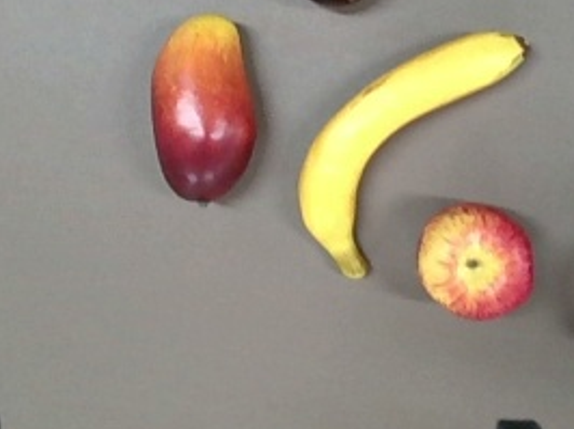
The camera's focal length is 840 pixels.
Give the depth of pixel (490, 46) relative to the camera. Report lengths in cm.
Around 51.9 centimeters
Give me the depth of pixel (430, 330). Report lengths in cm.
Around 57.9 centimeters
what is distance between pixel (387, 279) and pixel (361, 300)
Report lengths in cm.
Around 2.3 centimeters
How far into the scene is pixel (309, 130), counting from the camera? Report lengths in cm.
Around 57.1 centimeters
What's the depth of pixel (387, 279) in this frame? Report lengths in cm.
Around 57.8 centimeters
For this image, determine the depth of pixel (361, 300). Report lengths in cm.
Around 58.3 centimeters
